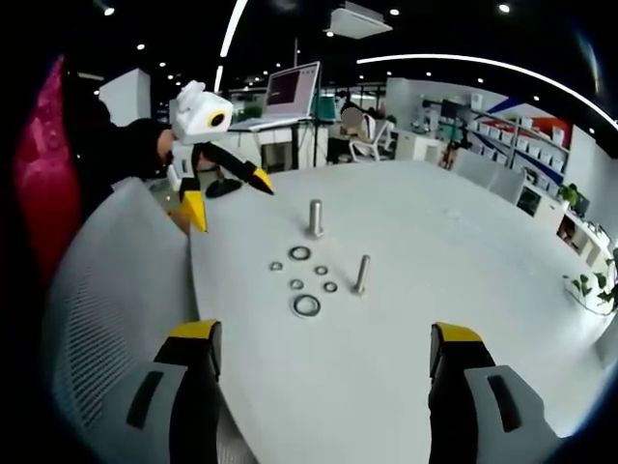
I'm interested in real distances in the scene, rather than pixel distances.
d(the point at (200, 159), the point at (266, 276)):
0.199 metres.
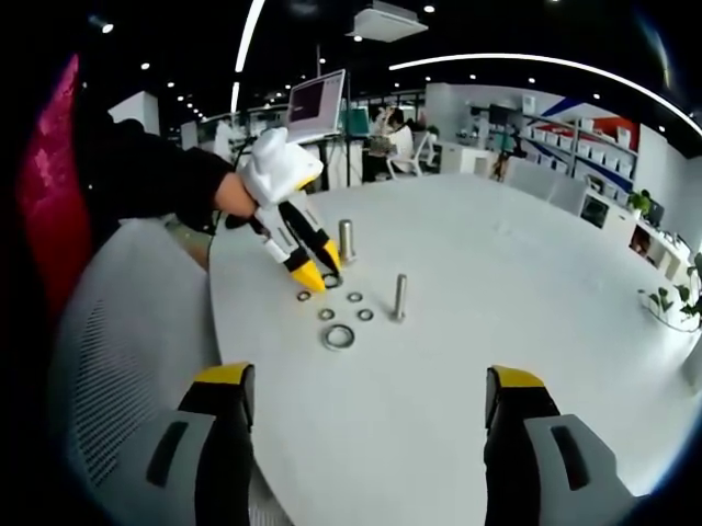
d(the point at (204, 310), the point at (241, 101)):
5.664 metres.
